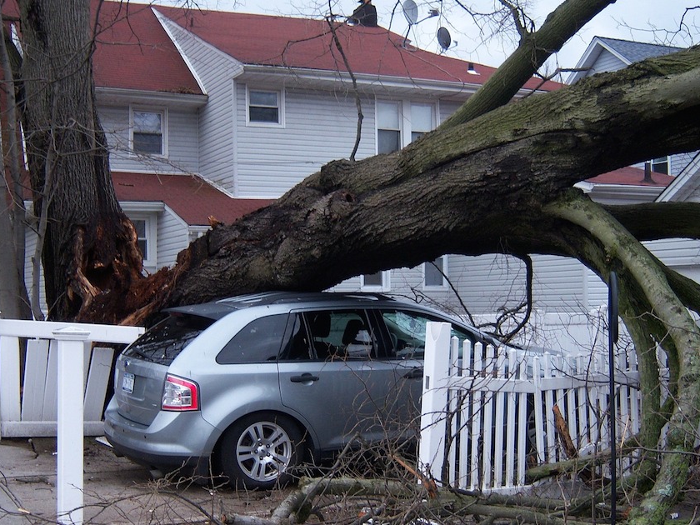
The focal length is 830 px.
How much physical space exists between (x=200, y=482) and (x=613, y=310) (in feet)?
13.4

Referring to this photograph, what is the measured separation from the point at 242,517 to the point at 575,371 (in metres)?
2.94

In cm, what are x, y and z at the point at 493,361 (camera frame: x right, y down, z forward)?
(96, 66, 555)

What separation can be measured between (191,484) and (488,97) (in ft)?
15.0

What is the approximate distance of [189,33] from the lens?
20.5m

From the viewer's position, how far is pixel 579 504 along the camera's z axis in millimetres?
4362

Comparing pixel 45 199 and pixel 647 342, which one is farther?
pixel 45 199

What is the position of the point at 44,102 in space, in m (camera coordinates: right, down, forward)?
(-3.46, -1.81, 9.37)

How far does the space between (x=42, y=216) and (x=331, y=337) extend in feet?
12.1

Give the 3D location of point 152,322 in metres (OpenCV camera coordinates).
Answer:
(-2.05, 0.62, 8.59)

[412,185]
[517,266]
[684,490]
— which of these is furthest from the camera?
[517,266]

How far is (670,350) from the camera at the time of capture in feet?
17.6

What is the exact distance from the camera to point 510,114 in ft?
22.0

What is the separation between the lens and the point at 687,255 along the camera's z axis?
13.9 meters

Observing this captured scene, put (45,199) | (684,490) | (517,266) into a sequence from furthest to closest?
(517,266) > (45,199) > (684,490)

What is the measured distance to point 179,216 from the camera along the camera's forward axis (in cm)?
1704

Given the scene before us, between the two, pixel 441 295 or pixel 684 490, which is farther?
pixel 441 295

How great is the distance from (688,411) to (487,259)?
1671cm

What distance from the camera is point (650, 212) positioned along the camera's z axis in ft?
23.6

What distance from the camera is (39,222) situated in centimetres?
892

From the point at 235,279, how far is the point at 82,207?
6.83 ft

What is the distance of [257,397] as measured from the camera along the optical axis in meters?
6.61
